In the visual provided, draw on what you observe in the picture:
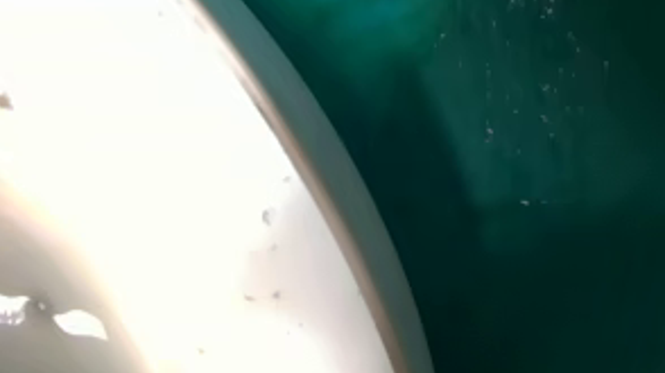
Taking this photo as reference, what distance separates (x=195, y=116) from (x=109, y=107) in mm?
14

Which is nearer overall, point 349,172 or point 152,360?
point 349,172

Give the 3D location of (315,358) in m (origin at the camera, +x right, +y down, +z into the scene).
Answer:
(-0.002, 0.024, 0.103)

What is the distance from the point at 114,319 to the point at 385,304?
5.1cm

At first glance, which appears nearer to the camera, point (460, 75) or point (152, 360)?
point (460, 75)

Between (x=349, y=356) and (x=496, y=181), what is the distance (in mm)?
34

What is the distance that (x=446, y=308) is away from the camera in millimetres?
89

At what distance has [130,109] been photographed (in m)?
0.103

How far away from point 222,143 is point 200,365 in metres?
0.037

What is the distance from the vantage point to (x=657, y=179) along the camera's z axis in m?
0.072

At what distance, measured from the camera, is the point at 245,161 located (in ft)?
0.317

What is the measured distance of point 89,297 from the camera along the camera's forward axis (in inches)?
4.76

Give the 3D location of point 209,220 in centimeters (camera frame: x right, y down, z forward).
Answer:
(-1.6, 0.5, 10.3)

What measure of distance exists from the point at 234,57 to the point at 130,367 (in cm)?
5.9

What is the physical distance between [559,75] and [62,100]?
70 mm

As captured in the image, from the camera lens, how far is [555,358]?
84mm

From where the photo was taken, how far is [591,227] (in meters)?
0.077

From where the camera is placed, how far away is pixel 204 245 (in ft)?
0.347

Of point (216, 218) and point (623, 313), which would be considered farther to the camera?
point (216, 218)

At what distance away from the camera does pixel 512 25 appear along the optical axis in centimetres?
7.4

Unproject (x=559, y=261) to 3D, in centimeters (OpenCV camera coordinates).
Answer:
(2.6, 0.8, 8.0)
